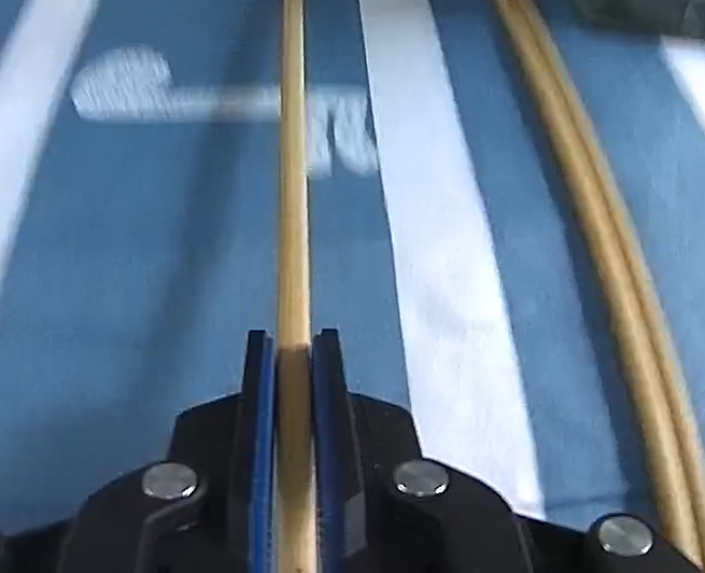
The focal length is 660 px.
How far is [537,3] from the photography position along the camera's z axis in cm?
25.3

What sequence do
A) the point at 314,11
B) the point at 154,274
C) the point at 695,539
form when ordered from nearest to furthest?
the point at 695,539 → the point at 154,274 → the point at 314,11

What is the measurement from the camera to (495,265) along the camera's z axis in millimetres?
177

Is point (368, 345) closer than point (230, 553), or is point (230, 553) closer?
point (230, 553)

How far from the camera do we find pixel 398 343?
162mm

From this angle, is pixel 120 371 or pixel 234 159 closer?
pixel 120 371

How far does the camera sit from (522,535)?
0.223ft

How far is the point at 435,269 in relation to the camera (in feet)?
0.57

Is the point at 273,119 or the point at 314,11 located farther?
the point at 314,11

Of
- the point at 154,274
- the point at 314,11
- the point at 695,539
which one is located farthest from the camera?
the point at 314,11

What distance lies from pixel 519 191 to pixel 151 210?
107 mm

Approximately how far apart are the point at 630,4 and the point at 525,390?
176 mm

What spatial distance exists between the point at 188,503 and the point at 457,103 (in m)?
0.17

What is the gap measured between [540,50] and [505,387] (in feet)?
0.44

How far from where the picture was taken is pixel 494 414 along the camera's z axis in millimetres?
154

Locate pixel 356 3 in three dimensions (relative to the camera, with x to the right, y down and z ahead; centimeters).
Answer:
(0.3, -10.8, 23.8)

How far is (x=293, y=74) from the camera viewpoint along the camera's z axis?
0.569 feet

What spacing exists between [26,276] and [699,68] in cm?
26.5

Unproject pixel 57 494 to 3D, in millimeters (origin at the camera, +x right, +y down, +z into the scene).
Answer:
(-63, 48, 130)

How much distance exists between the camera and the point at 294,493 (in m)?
0.11

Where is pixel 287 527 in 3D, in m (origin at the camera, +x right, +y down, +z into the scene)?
(-0.010, 0.042, 0.110)

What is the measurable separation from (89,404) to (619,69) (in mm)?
219

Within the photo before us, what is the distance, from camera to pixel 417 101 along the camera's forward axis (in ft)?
0.69
